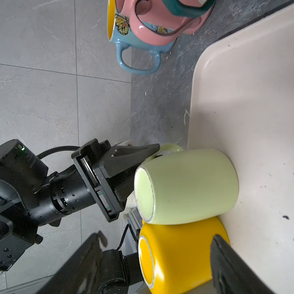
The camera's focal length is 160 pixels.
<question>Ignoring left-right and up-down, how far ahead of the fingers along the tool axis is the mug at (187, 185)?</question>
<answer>about 7.3 centimetres</answer>
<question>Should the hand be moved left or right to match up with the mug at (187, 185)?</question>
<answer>right</answer>
